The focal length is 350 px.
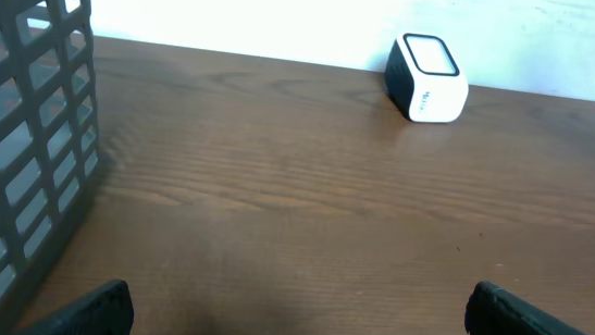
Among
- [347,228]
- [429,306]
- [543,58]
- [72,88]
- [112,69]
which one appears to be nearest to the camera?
[72,88]

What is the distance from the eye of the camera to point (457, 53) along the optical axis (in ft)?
2.061

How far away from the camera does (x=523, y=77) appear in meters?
0.675

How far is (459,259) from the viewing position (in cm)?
32.6

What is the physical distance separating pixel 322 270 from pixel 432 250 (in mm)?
112

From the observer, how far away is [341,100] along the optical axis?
524 mm

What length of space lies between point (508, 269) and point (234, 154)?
0.293m

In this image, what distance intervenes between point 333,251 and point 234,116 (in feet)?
0.716

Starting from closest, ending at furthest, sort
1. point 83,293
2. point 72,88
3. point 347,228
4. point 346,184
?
1. point 72,88
2. point 83,293
3. point 347,228
4. point 346,184

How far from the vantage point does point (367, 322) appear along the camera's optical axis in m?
0.261

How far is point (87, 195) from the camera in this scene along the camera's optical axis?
0.281m

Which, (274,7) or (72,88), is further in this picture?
(274,7)

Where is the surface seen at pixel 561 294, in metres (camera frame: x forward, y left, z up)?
(0.315, -0.240, -0.115)

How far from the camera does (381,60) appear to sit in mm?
620

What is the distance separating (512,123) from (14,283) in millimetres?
654

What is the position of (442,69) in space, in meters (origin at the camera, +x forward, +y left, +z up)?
(0.486, -0.198, 0.135)

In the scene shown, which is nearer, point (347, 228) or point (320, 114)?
point (347, 228)

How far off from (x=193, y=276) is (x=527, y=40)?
0.679 m

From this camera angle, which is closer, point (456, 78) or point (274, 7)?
point (456, 78)

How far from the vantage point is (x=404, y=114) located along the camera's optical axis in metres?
0.517

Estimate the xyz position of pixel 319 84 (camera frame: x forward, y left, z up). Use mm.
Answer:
(553, -34, 129)

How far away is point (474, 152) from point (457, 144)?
0.025 m

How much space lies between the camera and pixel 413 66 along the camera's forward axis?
474mm
